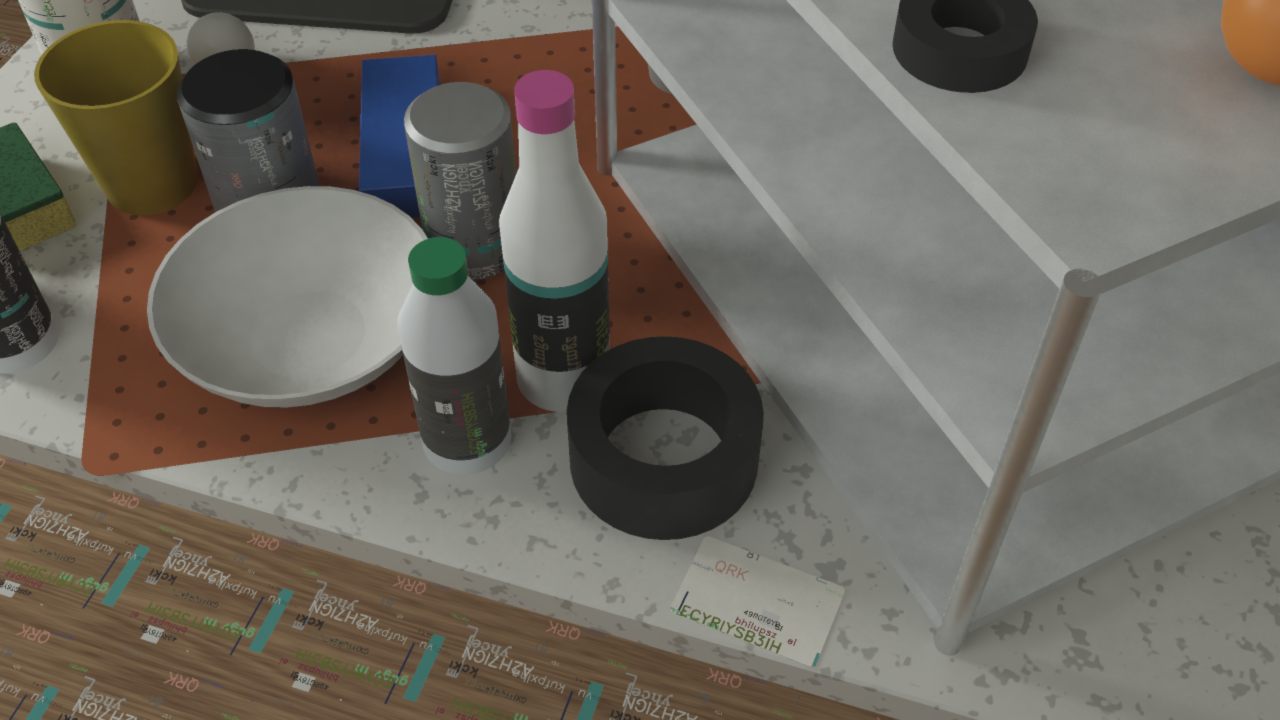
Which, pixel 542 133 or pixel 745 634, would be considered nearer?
pixel 542 133

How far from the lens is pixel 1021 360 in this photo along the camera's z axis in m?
0.675

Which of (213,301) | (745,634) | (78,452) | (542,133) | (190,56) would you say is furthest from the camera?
(190,56)

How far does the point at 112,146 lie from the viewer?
0.893 m

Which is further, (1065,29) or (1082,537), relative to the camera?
(1082,537)

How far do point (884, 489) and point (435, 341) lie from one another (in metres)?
0.275

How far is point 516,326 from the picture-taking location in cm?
80.1

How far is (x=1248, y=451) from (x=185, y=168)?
720 mm

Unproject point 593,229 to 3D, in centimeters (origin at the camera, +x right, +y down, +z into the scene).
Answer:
(-2.5, -7.1, 74.3)

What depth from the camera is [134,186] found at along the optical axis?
92.8 cm

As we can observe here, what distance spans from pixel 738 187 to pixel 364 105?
0.278m

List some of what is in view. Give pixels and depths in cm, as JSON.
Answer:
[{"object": "can", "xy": [463, 168], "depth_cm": 83.2}]

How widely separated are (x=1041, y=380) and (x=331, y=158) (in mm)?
606

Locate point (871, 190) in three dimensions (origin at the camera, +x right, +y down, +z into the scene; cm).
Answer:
(12.8, -9.4, 75.2)

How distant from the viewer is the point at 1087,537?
773 millimetres

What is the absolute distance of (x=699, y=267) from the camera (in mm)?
906

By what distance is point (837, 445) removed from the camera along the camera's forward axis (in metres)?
0.814

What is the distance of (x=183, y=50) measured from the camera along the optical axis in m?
1.072
